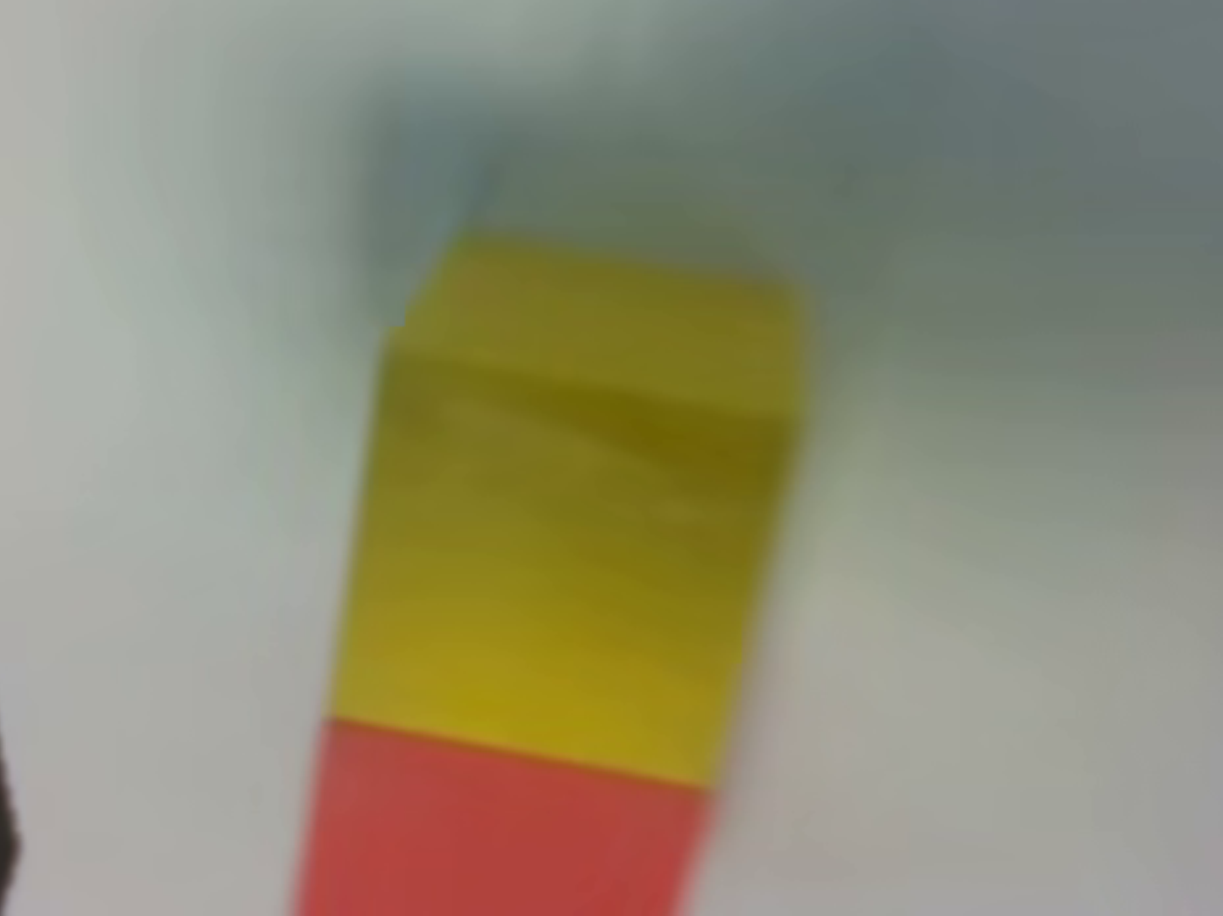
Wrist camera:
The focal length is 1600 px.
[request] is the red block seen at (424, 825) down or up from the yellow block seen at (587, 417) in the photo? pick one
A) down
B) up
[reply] A) down
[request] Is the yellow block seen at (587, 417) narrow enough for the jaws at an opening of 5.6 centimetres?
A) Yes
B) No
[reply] A) Yes
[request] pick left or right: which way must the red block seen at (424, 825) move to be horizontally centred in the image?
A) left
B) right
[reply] B) right
